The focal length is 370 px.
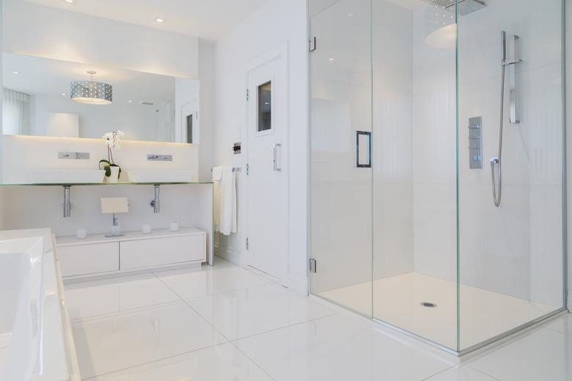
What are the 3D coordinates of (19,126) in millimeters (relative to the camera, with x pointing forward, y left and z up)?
(3404, 2437, 587)

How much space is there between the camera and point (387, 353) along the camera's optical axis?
197cm

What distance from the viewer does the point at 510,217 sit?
2.46m

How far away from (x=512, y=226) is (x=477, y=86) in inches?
37.5

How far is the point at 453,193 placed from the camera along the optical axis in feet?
7.93

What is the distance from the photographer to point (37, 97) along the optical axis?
3.52 m

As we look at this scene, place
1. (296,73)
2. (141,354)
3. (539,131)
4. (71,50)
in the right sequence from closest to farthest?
(141,354) → (539,131) → (296,73) → (71,50)

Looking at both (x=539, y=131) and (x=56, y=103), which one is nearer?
(x=539, y=131)

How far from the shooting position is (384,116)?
3020 mm

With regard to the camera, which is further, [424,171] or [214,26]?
[214,26]

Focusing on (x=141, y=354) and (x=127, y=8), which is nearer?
(x=141, y=354)

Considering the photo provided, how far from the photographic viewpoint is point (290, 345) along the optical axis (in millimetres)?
2076

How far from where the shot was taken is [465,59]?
87.5 inches

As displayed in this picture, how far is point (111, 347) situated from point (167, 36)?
3.31 meters

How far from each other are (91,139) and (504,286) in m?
3.82

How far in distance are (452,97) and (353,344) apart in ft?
6.40

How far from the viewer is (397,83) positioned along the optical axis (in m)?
3.02

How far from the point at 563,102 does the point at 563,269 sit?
3.75 ft

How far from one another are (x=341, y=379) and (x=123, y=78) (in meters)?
3.57

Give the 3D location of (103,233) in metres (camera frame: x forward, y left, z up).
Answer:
(3.87, 1.89, -0.45)

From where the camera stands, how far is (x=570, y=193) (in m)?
2.54

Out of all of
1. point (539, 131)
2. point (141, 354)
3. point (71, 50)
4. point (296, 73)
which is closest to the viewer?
point (141, 354)

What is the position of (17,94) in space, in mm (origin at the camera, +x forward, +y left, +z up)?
(3430, 2475, 881)
